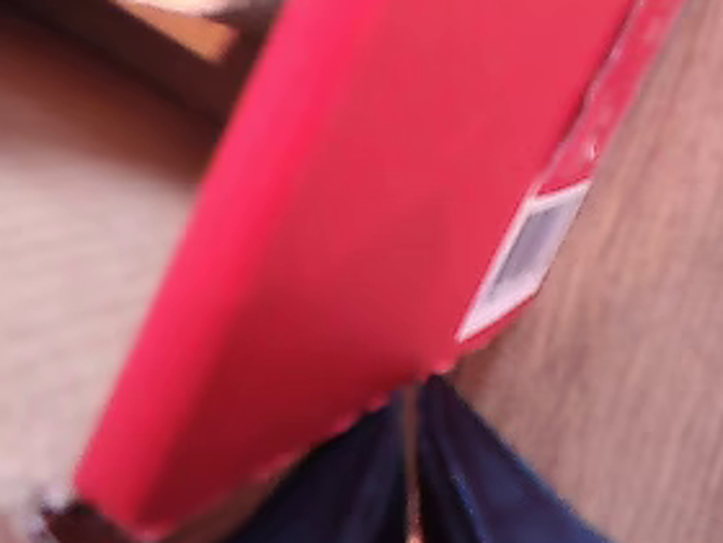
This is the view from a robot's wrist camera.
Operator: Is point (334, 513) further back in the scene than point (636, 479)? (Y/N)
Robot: N
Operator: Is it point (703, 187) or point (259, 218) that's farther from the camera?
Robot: point (703, 187)
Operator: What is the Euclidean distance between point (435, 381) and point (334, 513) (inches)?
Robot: 1.3
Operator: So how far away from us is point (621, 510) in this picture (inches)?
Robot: 7.3
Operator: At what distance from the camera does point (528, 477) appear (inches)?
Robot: 4.2
